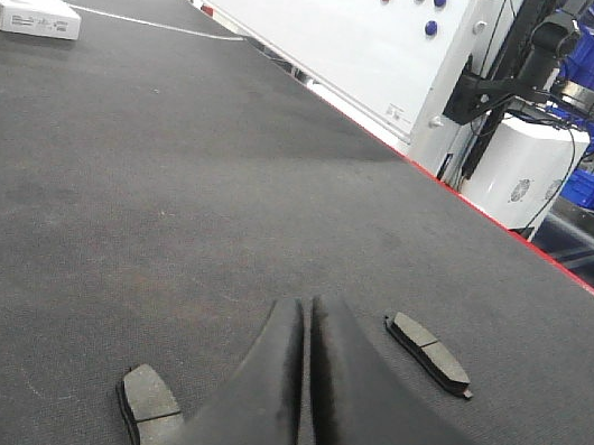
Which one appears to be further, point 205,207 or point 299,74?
point 299,74

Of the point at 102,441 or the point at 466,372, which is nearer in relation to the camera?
the point at 102,441

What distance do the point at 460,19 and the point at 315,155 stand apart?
16.63 inches

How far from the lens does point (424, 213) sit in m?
0.913

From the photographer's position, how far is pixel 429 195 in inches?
39.27

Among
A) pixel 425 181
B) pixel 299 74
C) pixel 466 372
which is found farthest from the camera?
pixel 299 74

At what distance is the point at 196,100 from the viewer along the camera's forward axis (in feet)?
3.340

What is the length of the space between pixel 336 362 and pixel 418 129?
1.148 m

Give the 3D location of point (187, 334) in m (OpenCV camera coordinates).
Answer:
(-0.095, 0.097, 0.488)

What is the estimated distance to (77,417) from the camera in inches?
15.23

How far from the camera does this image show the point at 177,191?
697mm

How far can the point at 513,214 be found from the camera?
1.575 metres

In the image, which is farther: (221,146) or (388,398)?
(221,146)

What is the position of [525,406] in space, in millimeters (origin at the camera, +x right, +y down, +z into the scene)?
(230, 185, 566)

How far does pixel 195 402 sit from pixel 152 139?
0.475 meters

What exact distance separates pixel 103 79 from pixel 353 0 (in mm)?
656

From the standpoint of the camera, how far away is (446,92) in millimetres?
1176

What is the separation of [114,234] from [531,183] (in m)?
1.287

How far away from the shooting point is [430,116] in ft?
3.890

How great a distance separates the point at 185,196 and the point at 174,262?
14.5cm

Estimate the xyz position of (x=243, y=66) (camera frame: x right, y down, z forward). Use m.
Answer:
(-0.129, -0.381, 1.334)

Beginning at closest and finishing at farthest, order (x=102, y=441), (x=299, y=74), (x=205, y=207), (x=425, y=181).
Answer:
1. (x=102, y=441)
2. (x=205, y=207)
3. (x=425, y=181)
4. (x=299, y=74)

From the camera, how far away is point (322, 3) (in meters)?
1.390
